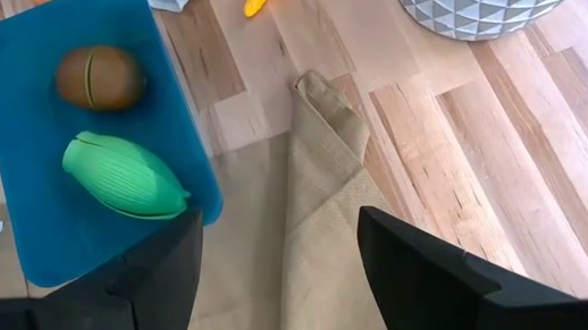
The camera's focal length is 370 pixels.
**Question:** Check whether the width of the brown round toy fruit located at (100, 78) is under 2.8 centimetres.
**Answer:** No.

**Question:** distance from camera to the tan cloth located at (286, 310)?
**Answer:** Its depth is about 25.3 centimetres.

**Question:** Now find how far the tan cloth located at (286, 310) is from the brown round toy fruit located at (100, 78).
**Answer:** They're about 20.7 centimetres apart.

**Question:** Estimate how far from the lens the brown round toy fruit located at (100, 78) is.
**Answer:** About 25.8 centimetres.

